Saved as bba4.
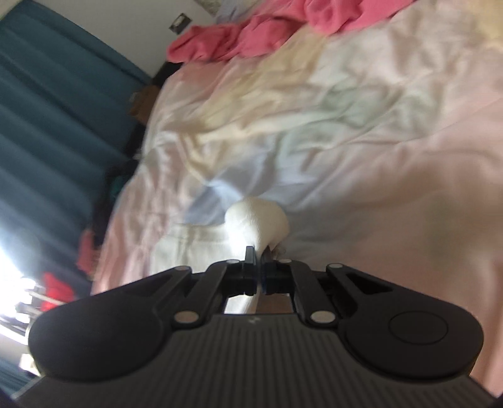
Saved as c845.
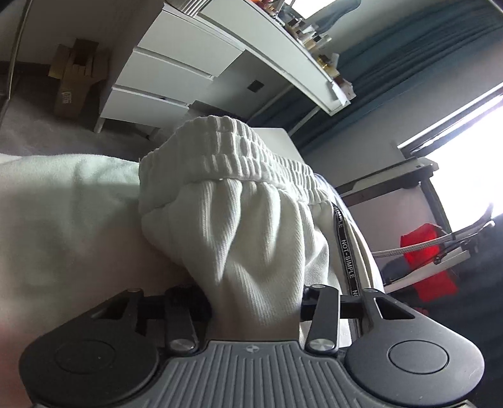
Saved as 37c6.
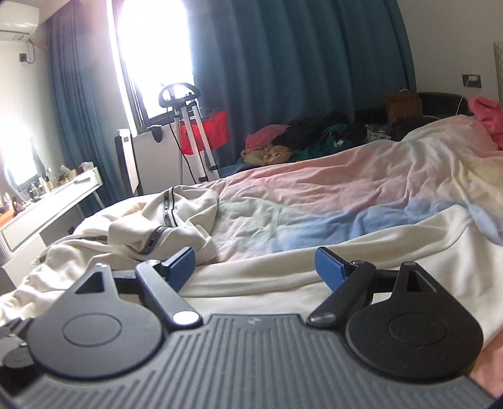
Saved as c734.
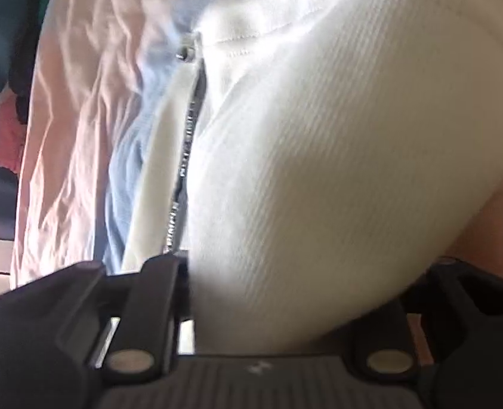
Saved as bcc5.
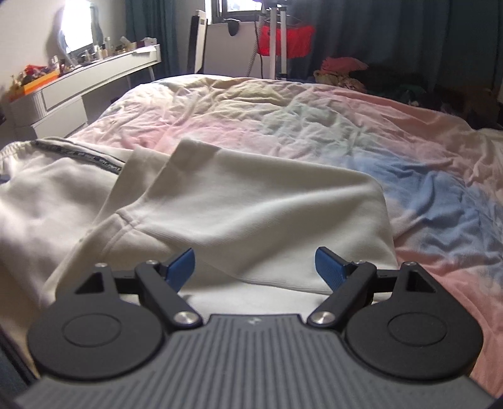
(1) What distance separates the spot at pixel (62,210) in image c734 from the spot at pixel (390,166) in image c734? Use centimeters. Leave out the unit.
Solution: 49
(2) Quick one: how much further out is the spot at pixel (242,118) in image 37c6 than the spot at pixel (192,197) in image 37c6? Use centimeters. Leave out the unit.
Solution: 97
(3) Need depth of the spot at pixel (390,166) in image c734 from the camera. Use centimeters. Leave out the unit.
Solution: 7
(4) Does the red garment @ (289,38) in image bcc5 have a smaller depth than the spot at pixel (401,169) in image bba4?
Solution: No.
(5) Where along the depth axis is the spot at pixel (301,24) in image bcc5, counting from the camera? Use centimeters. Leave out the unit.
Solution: 104
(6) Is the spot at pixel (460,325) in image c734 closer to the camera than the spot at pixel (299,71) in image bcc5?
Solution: Yes.
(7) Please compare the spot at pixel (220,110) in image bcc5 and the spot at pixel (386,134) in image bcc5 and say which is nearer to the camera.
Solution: spot at pixel (386,134) in image bcc5
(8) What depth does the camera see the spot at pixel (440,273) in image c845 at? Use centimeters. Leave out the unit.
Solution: 79
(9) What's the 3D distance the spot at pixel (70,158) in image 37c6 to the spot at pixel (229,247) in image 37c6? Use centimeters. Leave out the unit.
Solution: 206
